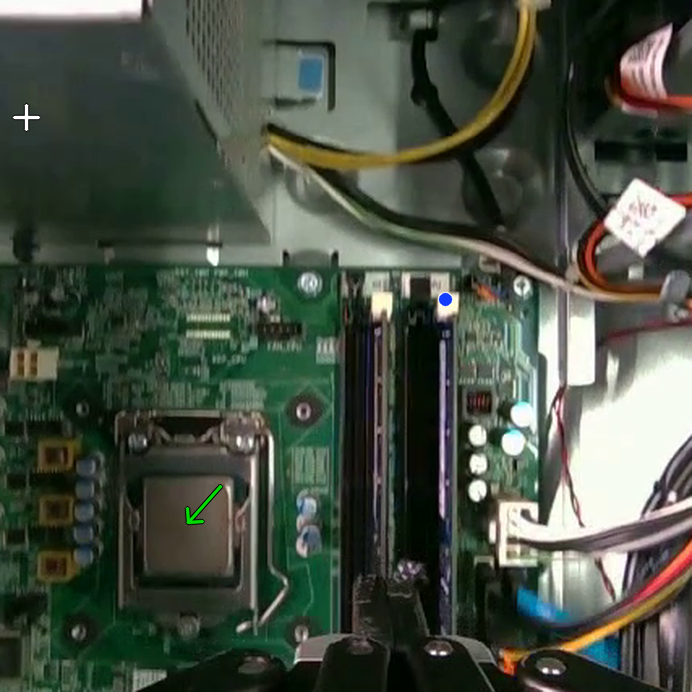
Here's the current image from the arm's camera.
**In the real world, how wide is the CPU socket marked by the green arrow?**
0.046 metres

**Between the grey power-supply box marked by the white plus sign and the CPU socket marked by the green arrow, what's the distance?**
0.139 metres

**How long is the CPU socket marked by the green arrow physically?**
0.066 metres

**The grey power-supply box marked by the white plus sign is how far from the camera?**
0.112 metres

